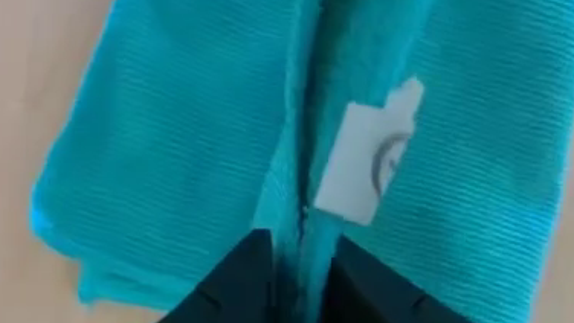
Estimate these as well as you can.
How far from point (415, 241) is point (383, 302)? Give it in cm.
Roughly 7.1 cm
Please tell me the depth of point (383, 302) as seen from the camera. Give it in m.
Roughly 0.072 m
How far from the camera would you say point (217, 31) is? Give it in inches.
Roughly 5.9 in
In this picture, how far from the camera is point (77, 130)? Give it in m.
Roughly 0.139 m
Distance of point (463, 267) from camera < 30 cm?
Yes
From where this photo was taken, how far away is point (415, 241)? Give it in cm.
Roughly 13.9 cm
